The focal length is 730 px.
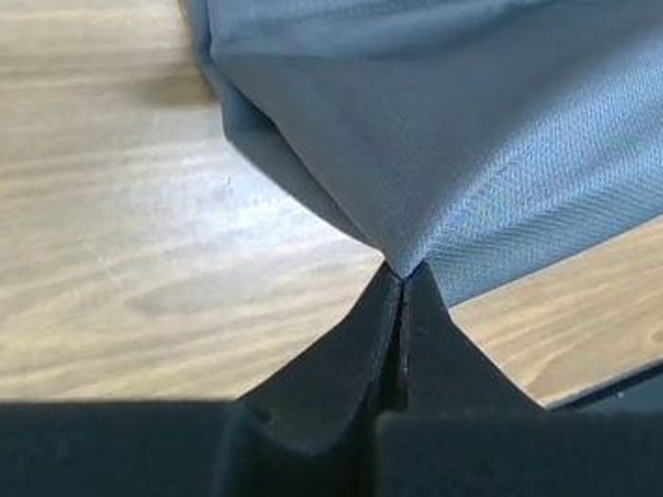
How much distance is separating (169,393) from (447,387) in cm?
22.8

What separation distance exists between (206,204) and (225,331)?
0.05 meters

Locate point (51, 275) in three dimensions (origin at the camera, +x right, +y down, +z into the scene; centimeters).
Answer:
(-9.3, 0.8, 26.2)

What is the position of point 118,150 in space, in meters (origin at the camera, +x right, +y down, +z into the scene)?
(-0.072, -0.034, 0.261)

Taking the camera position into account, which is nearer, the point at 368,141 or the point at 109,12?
the point at 368,141

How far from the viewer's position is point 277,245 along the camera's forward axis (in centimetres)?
29.9

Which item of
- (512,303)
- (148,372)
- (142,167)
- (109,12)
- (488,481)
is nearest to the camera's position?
(488,481)

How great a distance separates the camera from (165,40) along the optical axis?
0.26 metres

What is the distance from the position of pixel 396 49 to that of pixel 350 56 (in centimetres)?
2.3

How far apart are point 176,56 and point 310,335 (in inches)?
5.03

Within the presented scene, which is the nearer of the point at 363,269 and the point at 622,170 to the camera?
the point at 622,170

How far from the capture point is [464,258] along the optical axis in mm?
153

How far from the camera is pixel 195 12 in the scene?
0.26 meters

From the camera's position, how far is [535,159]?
0.15m

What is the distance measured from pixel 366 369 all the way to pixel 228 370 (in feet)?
0.73

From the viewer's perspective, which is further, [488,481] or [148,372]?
[148,372]

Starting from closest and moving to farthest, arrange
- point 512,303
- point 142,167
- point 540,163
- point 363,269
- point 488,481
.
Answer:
point 488,481 < point 540,163 < point 142,167 < point 363,269 < point 512,303

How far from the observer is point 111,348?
0.28m

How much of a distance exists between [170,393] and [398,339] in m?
0.21

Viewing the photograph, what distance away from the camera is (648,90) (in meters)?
0.17

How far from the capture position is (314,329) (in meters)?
0.32

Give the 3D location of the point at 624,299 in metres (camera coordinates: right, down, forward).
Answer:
(0.173, 0.031, 0.419)

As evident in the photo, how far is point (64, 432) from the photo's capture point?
0.04m
